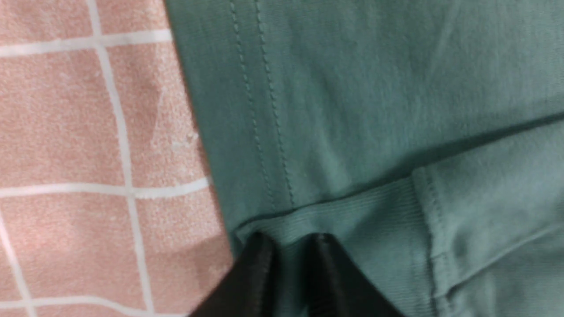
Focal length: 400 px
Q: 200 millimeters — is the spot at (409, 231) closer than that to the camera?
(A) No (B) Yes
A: (B) Yes
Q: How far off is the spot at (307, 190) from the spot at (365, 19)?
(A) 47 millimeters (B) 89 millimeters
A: (A) 47 millimeters
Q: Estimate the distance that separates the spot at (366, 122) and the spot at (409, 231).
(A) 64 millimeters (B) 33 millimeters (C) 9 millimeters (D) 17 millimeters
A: (B) 33 millimeters
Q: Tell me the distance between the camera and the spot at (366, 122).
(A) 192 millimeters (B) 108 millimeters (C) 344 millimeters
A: (B) 108 millimeters
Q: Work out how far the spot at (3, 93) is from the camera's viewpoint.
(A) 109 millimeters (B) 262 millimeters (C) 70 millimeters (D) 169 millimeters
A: (A) 109 millimeters
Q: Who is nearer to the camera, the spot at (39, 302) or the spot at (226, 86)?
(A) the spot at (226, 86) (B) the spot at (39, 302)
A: (A) the spot at (226, 86)
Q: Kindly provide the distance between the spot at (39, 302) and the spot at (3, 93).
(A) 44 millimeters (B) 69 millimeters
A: (B) 69 millimeters
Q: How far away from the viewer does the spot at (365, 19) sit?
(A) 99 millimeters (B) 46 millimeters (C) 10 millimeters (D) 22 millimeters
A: (A) 99 millimeters
